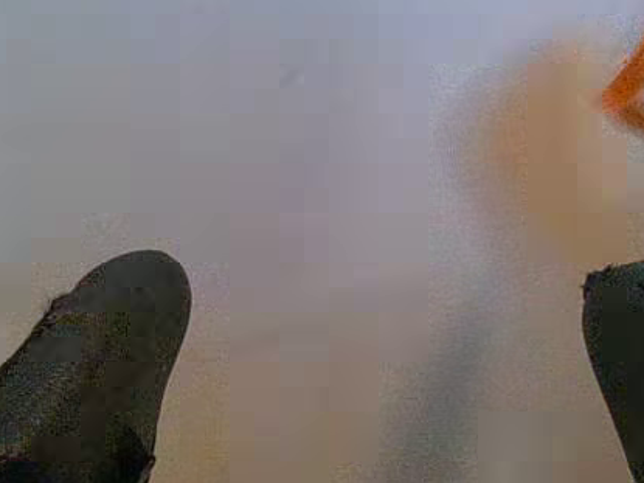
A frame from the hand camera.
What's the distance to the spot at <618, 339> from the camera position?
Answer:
8.9 cm
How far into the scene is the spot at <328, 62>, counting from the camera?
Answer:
22.5 cm
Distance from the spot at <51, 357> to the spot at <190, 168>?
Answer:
16.5 cm
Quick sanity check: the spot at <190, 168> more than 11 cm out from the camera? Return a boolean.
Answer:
true
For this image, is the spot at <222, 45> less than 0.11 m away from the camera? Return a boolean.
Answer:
false
